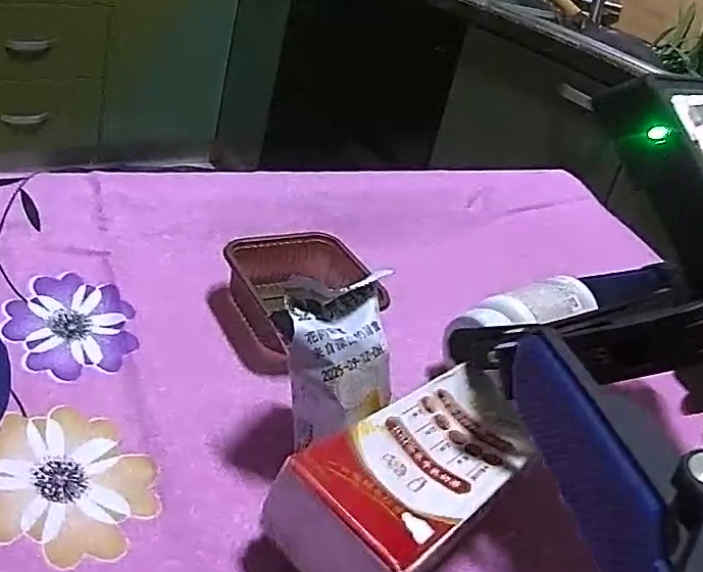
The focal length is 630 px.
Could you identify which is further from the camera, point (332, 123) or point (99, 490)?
point (332, 123)

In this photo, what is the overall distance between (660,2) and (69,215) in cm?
142.5

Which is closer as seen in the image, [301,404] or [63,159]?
[301,404]

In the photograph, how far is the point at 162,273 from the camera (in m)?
0.312

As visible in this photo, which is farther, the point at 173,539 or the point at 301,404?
the point at 301,404

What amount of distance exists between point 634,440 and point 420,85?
4.091 feet

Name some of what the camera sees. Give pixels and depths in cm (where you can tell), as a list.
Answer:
- crumpled white snack bag (338,359): 22.7 cm
- empty brown plastic tray (297,277)

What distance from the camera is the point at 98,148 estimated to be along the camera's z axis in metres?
1.758

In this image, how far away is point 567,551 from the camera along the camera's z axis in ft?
0.776

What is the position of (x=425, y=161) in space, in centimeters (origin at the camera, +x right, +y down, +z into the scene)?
(15.8, -25.4, 128.7)

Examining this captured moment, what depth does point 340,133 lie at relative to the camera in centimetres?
148.6

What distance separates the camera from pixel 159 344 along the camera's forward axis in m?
0.278

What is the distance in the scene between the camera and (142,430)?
237 millimetres

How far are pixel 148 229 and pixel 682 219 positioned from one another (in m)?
0.262

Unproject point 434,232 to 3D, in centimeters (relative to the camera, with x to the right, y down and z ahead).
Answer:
(5.5, -3.4, 41.4)

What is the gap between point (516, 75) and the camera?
1.058m

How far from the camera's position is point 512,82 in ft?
3.508

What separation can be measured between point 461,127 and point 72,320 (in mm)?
1031
